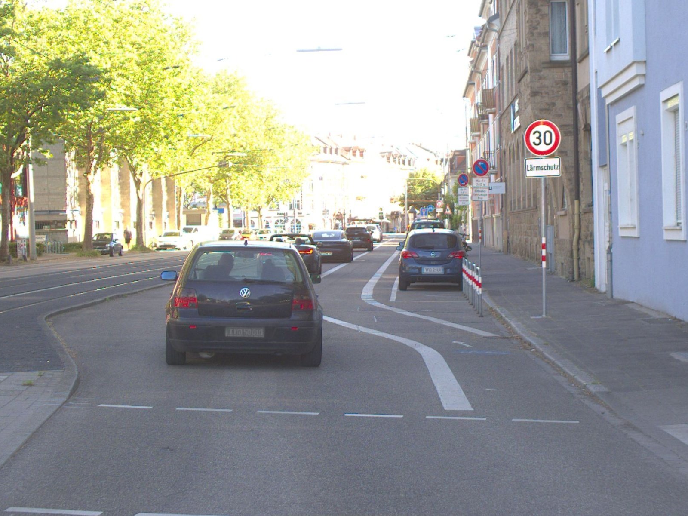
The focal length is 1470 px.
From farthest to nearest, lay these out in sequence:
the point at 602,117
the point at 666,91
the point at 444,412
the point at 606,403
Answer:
the point at 602,117
the point at 666,91
the point at 606,403
the point at 444,412

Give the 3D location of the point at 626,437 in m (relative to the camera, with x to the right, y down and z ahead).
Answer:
(2.17, 1.37, 11.32)

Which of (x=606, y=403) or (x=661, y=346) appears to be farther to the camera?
(x=661, y=346)

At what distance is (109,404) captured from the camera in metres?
12.7

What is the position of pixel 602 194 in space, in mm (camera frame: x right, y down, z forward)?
(6210, -1524, 35394)

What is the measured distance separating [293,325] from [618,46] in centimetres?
1447

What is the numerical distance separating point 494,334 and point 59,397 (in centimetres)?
1029

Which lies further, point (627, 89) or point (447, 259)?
point (447, 259)

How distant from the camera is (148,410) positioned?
12343 millimetres

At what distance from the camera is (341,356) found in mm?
17954

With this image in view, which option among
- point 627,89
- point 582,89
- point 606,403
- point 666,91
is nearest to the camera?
point 606,403

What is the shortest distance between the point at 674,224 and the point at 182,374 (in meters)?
10.6

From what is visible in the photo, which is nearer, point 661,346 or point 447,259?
point 661,346

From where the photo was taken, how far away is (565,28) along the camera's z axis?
120ft

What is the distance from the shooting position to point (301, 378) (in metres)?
15.2

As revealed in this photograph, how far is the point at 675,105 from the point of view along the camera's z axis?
2255 centimetres

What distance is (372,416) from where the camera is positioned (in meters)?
12.3

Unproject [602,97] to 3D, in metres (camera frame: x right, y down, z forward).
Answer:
(5.96, -3.67, 33.94)

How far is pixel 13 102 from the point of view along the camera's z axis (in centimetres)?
6510

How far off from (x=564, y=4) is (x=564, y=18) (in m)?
0.38

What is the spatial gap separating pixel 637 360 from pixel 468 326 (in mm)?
7021

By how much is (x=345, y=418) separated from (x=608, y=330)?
378 inches

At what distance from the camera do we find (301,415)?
40.4 feet
